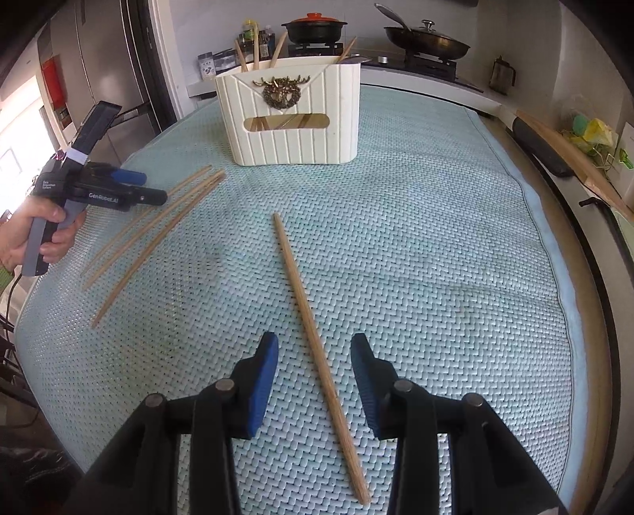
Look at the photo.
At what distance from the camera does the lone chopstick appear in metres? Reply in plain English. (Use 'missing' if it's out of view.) About 0.149m.
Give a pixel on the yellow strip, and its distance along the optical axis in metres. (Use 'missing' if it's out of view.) missing
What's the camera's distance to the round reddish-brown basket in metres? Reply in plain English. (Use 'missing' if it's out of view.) missing
